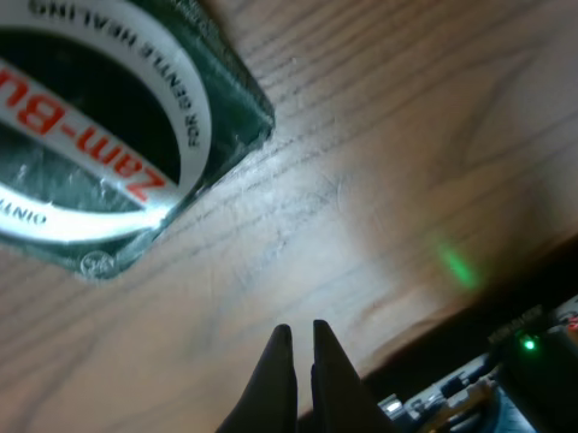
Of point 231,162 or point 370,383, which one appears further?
point 370,383

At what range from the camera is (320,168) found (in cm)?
13.9

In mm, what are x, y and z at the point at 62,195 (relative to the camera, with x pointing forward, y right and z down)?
(84, -49, -5)

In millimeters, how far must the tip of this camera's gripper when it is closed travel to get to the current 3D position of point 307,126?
70

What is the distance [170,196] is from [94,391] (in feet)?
0.415

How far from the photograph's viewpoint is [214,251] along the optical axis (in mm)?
145

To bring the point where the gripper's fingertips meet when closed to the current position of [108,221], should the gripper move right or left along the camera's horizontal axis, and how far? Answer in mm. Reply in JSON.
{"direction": "left", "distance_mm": 43}

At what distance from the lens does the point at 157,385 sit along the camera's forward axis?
0.187 metres

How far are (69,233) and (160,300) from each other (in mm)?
67

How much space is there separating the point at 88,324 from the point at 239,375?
9.5cm

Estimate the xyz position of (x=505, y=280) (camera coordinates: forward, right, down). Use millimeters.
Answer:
(274, 153, 46)

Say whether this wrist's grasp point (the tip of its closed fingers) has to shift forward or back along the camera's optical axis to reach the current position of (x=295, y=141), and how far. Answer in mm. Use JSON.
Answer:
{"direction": "forward", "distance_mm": 32}

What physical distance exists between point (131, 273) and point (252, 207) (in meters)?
0.048

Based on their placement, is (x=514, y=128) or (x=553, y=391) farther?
(x=553, y=391)

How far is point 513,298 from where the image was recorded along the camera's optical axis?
11.34 inches

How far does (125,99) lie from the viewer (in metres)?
0.077

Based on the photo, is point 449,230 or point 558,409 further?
point 558,409

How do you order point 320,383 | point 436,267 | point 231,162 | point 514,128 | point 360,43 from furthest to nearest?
point 436,267 → point 514,128 → point 360,43 → point 231,162 → point 320,383

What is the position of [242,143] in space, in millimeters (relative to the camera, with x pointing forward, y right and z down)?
(91, -11, -17)

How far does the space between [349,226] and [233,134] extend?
0.089 meters

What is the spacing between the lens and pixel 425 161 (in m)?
0.158

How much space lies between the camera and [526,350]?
10.63 inches

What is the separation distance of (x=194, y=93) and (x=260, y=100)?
0.051ft

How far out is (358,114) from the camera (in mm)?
130

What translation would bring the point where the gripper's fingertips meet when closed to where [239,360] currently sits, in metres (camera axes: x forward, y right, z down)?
(0.106, -0.026, 0.040)

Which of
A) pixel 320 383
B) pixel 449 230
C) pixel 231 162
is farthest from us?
pixel 449 230

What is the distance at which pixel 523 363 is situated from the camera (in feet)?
0.889
